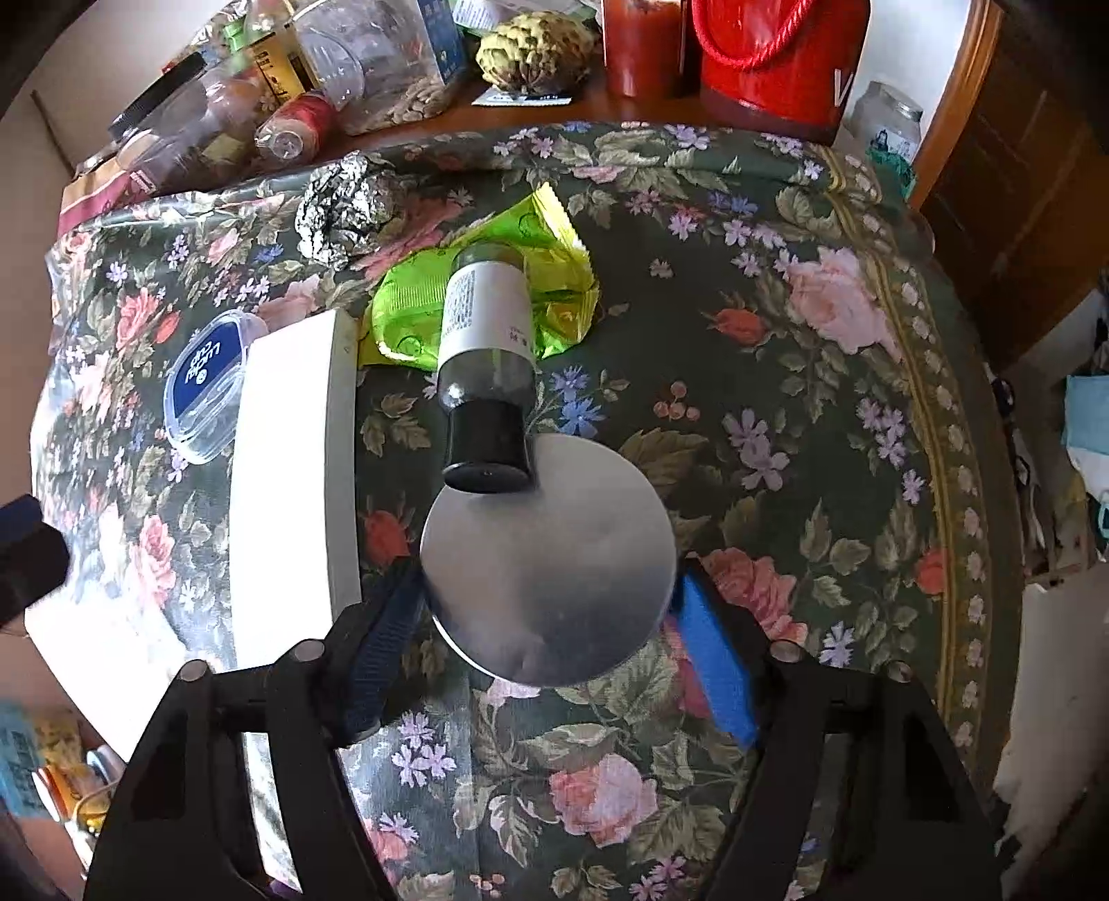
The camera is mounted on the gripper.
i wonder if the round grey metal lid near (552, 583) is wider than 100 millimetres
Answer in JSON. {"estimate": false}
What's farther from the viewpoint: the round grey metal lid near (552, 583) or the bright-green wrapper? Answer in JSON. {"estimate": "bright-green wrapper"}
